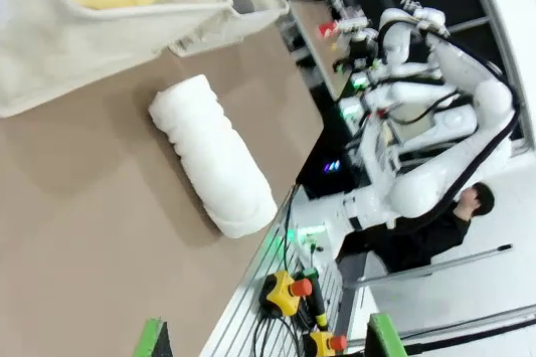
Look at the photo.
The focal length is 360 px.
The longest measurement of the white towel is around 20.4 centimetres.
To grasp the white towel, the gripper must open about 8.2 centimetres.
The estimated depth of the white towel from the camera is 41.8 centimetres.
